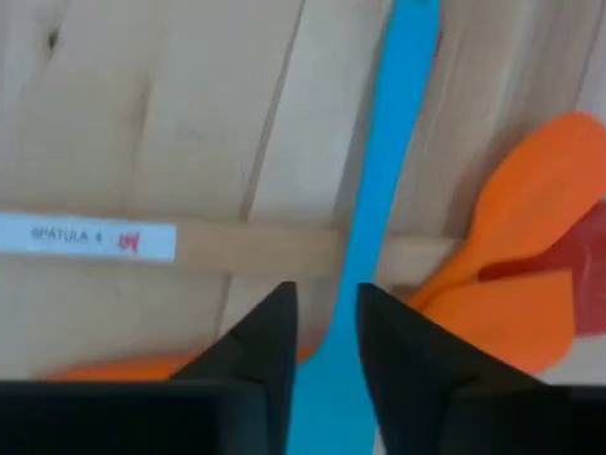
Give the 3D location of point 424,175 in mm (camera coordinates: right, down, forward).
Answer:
(48, -21, 165)

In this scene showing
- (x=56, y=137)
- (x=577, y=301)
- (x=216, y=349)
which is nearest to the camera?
(x=216, y=349)

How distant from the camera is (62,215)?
0.134m

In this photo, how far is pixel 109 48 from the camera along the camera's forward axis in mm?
135

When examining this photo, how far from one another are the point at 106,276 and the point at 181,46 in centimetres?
8.5

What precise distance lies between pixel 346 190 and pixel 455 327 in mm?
66

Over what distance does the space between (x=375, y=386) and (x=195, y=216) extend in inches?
3.53

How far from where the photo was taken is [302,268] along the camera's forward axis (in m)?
0.158

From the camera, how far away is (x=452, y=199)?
0.169 meters

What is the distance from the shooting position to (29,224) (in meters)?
0.131

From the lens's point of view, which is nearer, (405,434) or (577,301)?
(405,434)

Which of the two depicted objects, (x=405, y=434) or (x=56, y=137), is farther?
(x=56, y=137)

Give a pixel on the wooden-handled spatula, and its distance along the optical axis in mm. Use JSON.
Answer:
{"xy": [62, 236], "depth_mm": 133}

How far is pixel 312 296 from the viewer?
0.161 metres

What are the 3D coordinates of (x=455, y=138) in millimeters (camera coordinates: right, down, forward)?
(61, -36, 166)

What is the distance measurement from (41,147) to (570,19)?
0.208 meters

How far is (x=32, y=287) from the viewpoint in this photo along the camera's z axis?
13.9 cm

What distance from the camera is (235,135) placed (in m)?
0.147

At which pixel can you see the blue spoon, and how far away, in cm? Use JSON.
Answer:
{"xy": [374, 202], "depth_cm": 15.3}
